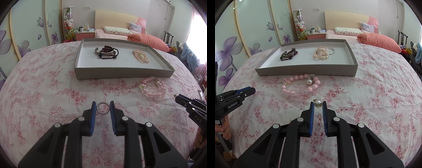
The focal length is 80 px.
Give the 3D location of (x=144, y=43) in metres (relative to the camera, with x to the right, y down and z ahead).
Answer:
(0.622, -0.614, 0.956)

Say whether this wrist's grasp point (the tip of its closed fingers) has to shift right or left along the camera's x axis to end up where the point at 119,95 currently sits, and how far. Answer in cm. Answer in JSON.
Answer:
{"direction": "right", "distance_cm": 3.4}

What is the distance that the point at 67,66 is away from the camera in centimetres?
21.0

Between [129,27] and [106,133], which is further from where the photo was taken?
[129,27]

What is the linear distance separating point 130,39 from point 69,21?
1450 millimetres

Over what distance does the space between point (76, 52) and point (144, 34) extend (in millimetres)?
1416

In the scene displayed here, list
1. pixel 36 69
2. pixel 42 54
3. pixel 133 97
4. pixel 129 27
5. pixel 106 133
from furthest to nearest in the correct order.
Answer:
pixel 129 27 > pixel 42 54 > pixel 36 69 > pixel 133 97 > pixel 106 133

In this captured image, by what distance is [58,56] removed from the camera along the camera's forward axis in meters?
0.247

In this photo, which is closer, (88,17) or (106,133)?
(106,133)

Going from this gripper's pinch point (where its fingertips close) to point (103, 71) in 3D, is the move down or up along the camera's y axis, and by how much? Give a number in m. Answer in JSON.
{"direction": "up", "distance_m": 0.062}

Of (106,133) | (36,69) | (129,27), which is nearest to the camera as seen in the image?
(106,133)

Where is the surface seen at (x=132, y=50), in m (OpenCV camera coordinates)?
(0.129, -0.149, 0.310)

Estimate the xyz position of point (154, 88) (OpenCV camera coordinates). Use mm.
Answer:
(139, 11, 182)

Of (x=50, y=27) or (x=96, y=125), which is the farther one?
(x=50, y=27)

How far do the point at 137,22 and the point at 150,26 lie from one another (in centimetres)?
56.8

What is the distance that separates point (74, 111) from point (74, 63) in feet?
0.487

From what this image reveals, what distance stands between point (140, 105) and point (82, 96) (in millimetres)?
121

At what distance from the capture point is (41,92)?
0.479 feet

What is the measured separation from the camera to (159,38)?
1.039m

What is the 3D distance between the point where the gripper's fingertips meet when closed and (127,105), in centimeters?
5.0

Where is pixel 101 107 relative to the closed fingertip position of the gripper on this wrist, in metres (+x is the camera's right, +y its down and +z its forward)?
(-0.003, 0.007, 0.011)

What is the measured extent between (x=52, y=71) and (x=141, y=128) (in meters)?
0.240

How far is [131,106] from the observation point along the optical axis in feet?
0.479

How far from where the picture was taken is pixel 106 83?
0.590ft

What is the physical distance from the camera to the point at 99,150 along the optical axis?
0.300 feet

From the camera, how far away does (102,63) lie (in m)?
0.226

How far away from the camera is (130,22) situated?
1.584 m
